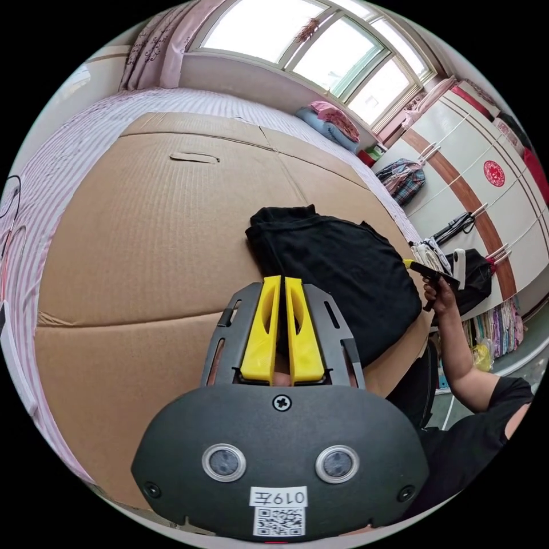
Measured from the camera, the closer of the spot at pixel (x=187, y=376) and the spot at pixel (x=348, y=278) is the spot at pixel (x=187, y=376).
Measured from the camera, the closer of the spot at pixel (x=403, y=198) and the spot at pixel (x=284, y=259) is the spot at pixel (x=284, y=259).
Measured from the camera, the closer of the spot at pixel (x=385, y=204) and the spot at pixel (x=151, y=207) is the spot at pixel (x=151, y=207).
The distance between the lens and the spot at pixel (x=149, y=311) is 272 mm.
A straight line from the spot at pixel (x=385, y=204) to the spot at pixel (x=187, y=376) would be 2610 mm long.
